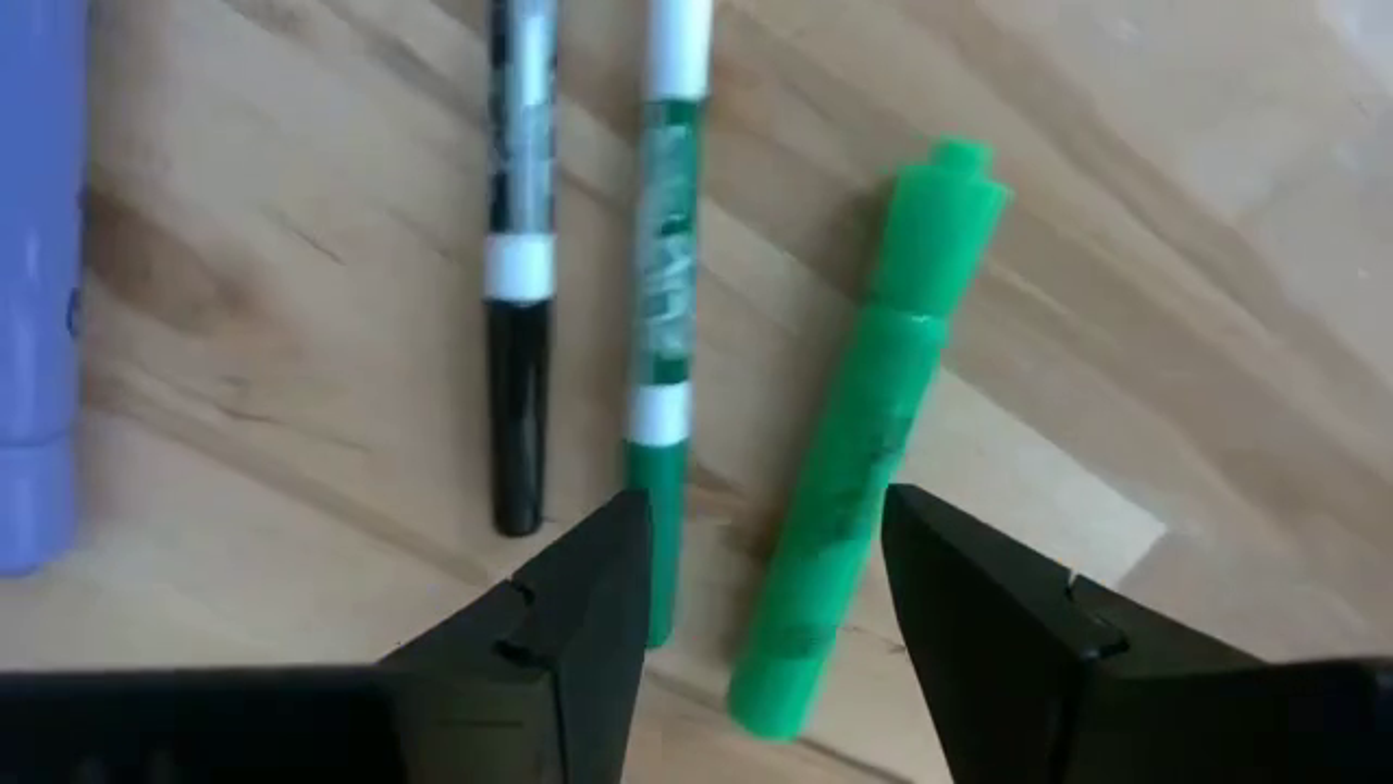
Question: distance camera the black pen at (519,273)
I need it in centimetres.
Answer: 12 cm

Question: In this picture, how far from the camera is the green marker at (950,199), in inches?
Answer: 4 in

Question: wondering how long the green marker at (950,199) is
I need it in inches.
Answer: 5 in

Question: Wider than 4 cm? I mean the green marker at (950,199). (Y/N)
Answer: N

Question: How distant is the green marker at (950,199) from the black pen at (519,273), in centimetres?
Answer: 7 cm

